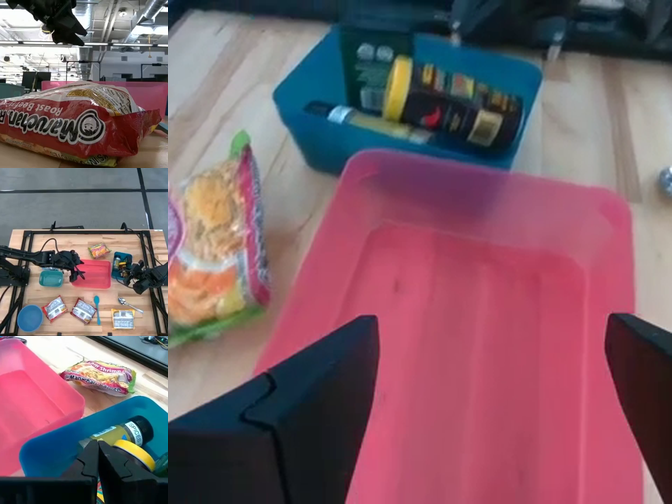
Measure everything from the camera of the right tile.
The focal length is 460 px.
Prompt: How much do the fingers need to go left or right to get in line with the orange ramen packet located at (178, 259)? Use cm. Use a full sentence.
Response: With respect to the gripper tips, the lateral displacement of the orange ramen packet located at (178, 259) is 18.0 centimetres to the left.

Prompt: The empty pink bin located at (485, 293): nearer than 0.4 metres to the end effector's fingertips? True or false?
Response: True

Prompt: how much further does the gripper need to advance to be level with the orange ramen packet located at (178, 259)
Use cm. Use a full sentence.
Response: Along the tool axis, the orange ramen packet located at (178, 259) sits beyond the tool tip by 15.8 centimetres.

